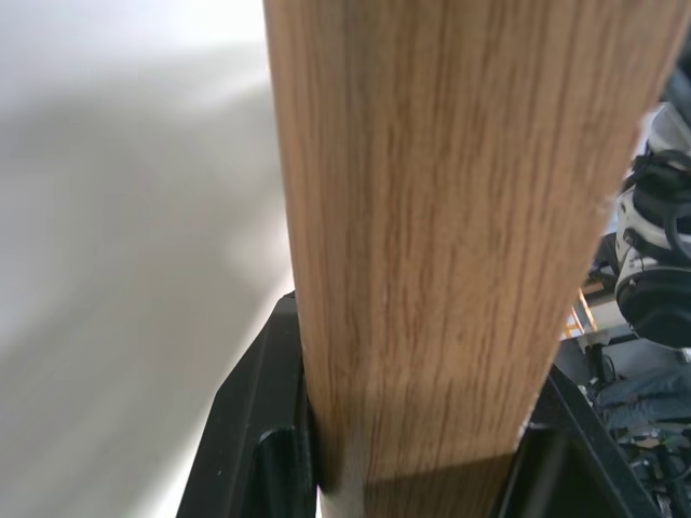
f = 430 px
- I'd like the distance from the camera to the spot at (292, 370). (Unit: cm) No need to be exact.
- 7 centimetres
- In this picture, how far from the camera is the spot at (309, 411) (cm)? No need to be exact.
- 6 centimetres
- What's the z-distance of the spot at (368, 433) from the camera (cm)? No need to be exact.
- 6 centimetres
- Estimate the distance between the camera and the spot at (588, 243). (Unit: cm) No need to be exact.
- 5 centimetres
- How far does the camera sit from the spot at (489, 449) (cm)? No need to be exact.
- 6 centimetres
